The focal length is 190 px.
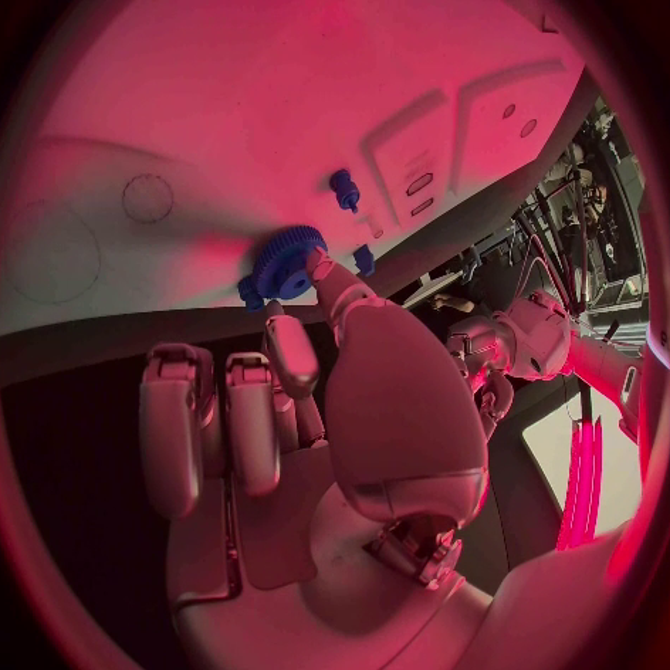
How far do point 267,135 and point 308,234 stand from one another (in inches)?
2.58

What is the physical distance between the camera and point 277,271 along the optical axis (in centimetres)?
12.9

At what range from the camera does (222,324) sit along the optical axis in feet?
0.693

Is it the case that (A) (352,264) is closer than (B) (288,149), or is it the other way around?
(B) (288,149)

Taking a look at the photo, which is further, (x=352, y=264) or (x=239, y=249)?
(x=352, y=264)

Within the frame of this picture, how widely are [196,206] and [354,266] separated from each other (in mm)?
196

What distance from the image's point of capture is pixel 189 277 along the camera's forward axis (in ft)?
0.348

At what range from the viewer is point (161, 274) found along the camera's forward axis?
0.283 ft

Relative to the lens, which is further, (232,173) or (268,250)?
(268,250)

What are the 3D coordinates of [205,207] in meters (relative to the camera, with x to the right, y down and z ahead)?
(-0.063, -0.050, 0.073)

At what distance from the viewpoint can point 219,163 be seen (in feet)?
0.195

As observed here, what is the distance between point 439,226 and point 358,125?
23.4 centimetres

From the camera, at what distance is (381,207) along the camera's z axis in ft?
0.482

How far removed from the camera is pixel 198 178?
58 mm

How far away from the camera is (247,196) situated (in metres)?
0.083

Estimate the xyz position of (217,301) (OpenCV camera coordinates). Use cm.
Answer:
(-10.5, -2.4, 15.2)

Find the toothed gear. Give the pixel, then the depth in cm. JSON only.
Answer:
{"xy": [283, 264], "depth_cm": 12.6}
